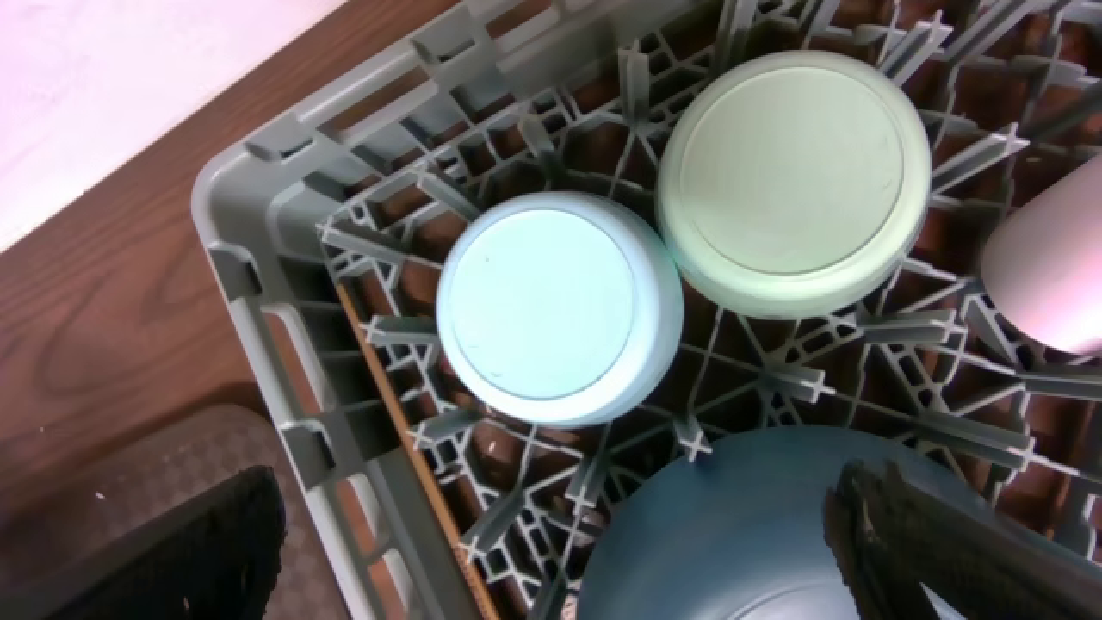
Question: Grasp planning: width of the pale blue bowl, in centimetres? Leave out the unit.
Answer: 10.7

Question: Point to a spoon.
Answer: Not found.

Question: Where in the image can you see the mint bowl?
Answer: <792, 173>

